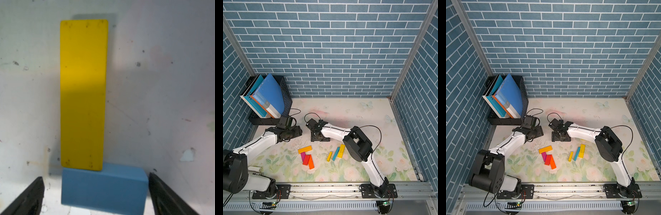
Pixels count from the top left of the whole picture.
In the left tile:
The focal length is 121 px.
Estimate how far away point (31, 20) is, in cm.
8.9
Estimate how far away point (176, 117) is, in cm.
8.7
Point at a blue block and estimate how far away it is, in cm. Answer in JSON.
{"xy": [104, 188], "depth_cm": 8.3}
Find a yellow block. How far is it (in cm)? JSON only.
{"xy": [83, 93], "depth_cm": 7.6}
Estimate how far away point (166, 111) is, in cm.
8.7
